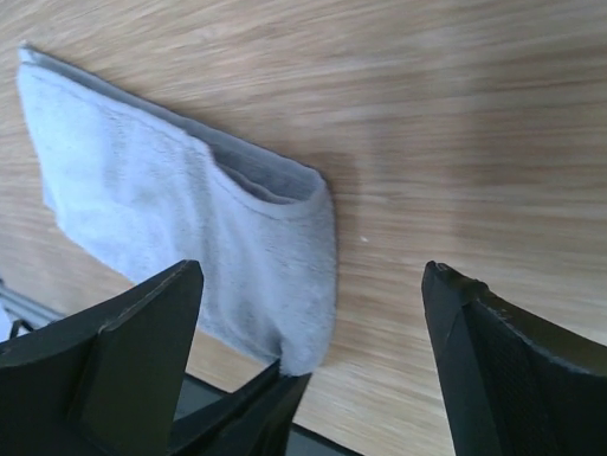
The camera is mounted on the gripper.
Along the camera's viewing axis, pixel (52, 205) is 0.346 m out.
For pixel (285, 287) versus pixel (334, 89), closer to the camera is pixel (334, 89).
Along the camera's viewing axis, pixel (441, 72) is 0.138 m out.
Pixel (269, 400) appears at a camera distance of 0.230 m.
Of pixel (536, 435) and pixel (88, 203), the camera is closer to pixel (536, 435).
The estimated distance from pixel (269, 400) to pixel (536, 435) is 0.174 m.
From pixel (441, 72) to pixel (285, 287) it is 0.116 m.
